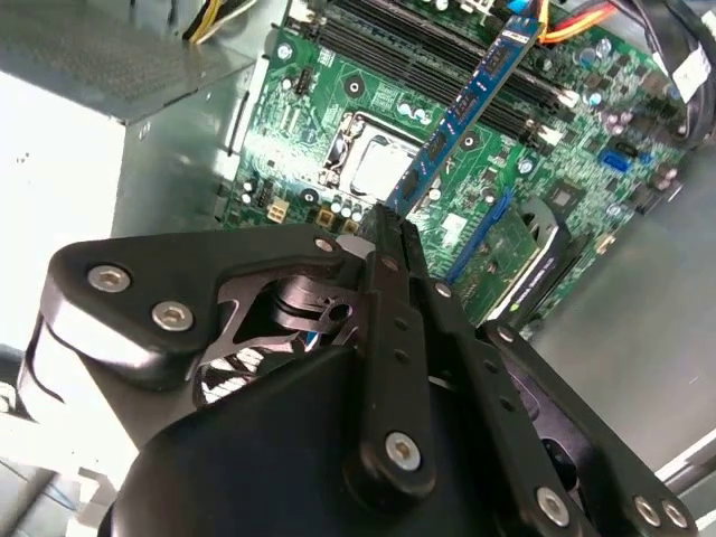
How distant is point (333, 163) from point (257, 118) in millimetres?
53

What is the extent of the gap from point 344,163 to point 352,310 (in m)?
0.176

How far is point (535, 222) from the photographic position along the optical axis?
0.239 meters

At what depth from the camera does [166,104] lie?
15.6cm

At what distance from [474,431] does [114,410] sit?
61mm

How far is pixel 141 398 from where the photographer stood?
70mm

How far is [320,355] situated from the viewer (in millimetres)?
87

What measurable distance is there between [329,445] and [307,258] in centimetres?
5.3

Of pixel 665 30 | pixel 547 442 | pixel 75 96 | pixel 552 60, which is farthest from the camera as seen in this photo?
pixel 552 60

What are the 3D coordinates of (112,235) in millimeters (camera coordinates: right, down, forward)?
(-85, -10, 153)

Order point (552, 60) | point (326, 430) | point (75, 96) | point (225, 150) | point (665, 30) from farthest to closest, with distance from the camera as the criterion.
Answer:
point (225, 150) > point (552, 60) > point (665, 30) > point (75, 96) > point (326, 430)

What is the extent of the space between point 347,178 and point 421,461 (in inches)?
9.03

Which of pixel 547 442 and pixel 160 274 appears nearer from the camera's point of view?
pixel 160 274

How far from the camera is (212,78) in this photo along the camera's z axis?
20.0 centimetres

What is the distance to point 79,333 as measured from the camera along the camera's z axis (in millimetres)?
69

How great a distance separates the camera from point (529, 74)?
23.3 cm

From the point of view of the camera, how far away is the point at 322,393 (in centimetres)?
7.8

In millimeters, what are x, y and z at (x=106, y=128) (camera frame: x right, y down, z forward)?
(-75, -41, 132)

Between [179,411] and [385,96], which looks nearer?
[179,411]

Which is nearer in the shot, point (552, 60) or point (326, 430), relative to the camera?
point (326, 430)

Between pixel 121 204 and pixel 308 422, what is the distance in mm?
116

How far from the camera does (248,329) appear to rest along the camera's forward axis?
112 millimetres

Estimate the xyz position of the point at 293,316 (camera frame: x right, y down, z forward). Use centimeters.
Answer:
(-1.6, 1.3, 11.6)
